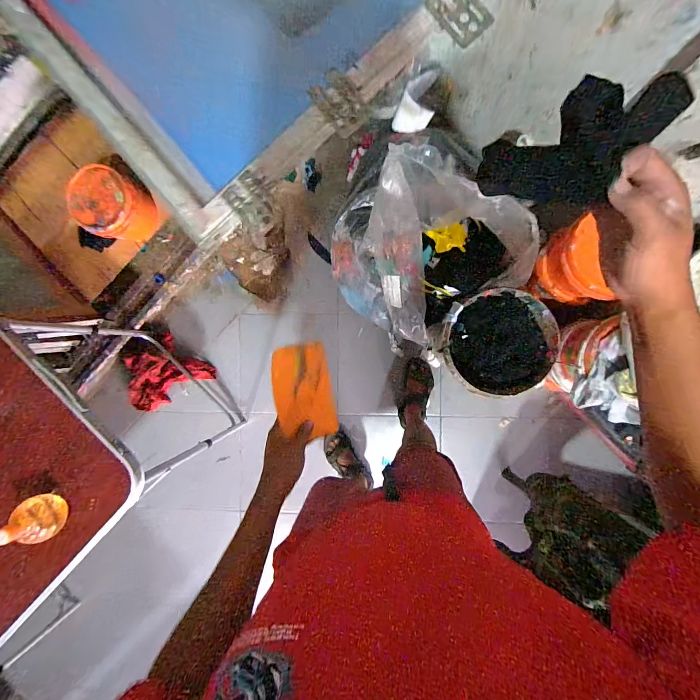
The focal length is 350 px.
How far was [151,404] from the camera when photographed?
4.670ft

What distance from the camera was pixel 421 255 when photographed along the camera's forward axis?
0.989m

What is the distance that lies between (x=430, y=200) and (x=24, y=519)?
1152 millimetres

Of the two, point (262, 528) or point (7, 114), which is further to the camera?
point (7, 114)

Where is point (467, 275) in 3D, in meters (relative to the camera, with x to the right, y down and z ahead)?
(0.339, -0.214, 1.018)

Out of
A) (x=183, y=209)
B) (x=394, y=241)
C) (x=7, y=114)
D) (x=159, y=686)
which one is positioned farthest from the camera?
(x=7, y=114)

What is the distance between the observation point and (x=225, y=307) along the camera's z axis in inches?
56.05

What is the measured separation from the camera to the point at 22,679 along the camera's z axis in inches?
47.58

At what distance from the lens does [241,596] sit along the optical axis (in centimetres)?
44.0

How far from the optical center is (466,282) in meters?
1.025

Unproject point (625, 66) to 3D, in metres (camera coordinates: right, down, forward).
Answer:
(0.568, -0.585, 0.727)

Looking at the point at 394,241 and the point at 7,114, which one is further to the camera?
the point at 7,114

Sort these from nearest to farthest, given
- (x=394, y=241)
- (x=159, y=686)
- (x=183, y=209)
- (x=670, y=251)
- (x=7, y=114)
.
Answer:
(x=670, y=251), (x=159, y=686), (x=183, y=209), (x=394, y=241), (x=7, y=114)

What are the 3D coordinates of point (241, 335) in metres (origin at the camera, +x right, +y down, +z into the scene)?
(-0.436, -0.058, 1.425)

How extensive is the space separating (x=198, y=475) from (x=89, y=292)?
0.855 meters

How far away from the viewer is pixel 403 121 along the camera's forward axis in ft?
3.788

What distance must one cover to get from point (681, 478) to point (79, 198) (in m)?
1.550

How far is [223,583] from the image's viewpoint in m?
0.432

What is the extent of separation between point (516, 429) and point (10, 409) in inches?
61.85

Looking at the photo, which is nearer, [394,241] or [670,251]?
[670,251]

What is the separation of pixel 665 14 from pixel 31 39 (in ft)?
3.333

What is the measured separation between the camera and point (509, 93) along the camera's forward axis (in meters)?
1.005

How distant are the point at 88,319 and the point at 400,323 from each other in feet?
3.620
